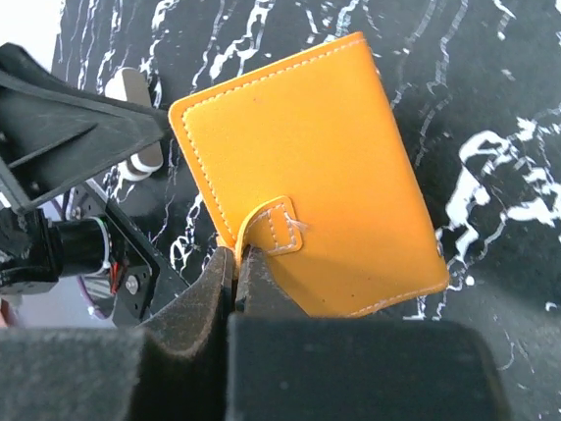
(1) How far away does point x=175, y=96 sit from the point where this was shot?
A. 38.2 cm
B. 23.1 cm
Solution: A.
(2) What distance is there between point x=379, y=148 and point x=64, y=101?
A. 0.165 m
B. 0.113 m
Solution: A.
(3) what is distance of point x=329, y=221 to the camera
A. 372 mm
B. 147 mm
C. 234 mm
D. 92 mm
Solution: B.
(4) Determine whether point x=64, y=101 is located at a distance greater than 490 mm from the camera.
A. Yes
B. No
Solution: B.
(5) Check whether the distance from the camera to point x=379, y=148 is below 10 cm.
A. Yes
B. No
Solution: B.
